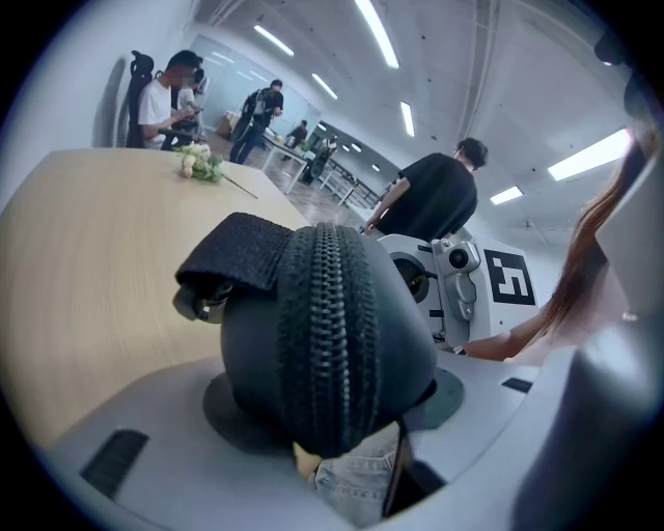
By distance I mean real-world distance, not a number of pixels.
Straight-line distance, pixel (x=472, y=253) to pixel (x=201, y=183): 65.3 centimeters.
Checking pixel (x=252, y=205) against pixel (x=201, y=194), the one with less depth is pixel (x=201, y=194).
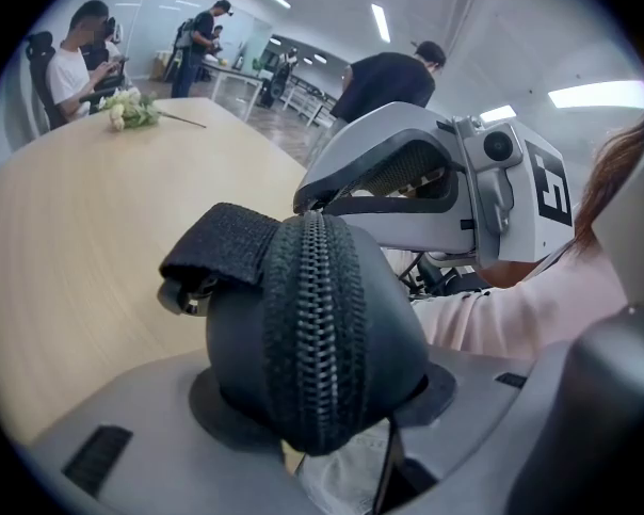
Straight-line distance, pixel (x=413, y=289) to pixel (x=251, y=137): 200.8 centimeters.
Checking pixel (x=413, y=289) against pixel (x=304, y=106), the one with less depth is pixel (x=413, y=289).
